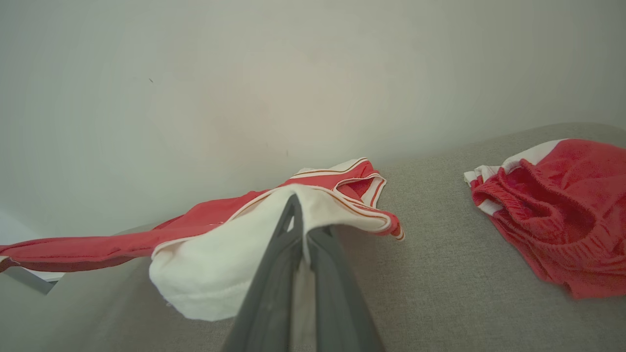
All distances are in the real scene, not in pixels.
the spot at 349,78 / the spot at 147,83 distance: 0.409 m
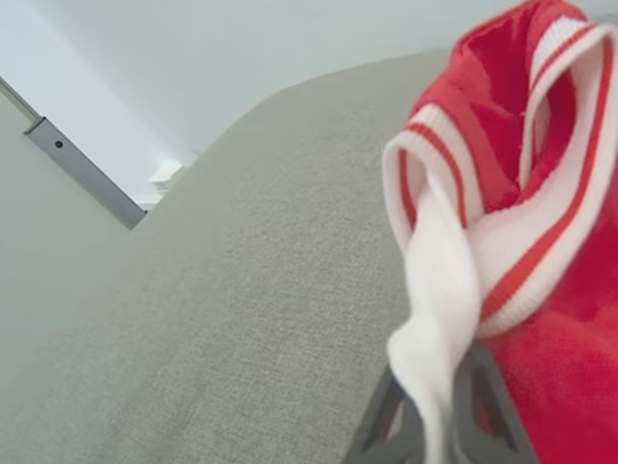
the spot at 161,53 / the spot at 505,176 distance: 0.941 m
